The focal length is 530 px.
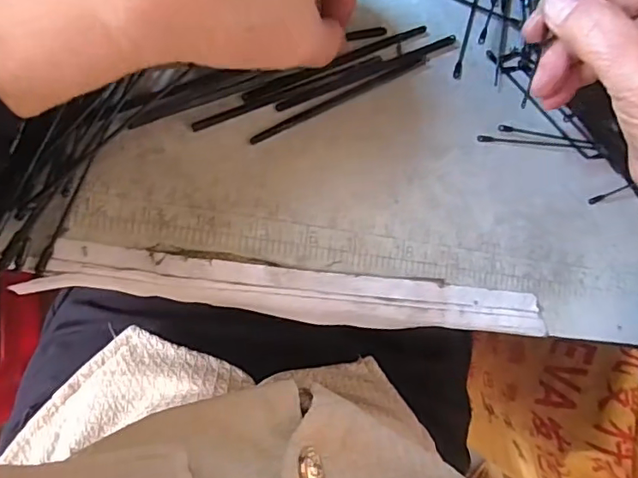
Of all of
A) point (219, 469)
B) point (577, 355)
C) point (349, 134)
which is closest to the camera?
point (219, 469)

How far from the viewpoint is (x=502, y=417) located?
0.697 meters

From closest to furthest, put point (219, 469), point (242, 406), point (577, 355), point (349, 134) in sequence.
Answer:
1. point (219, 469)
2. point (242, 406)
3. point (349, 134)
4. point (577, 355)

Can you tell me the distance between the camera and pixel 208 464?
218 mm

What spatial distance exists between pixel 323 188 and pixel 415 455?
138 millimetres

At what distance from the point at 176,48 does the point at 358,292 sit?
0.477 feet

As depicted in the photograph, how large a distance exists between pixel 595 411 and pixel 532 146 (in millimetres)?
388

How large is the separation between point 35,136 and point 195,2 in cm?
10.2

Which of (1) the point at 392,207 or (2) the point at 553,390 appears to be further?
(2) the point at 553,390

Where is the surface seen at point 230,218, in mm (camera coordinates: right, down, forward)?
(-43, -10, 254)

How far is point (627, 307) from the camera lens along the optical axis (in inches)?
11.90

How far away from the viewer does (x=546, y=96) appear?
25.6 centimetres

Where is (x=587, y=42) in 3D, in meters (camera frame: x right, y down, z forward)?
(0.108, -0.079, 0.220)

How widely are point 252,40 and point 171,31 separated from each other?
0.029 metres

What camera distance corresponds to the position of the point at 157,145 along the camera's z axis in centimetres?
24.5

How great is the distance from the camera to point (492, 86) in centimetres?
28.3

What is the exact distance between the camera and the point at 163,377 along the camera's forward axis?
1.094ft

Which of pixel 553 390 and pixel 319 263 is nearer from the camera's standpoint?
pixel 319 263

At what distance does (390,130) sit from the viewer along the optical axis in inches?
10.66

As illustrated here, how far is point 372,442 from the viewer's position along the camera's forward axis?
0.833ft

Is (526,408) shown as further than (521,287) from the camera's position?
Yes

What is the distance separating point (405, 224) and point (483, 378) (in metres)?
0.521

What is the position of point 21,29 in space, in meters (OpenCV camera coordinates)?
(-0.089, -0.063, 0.155)
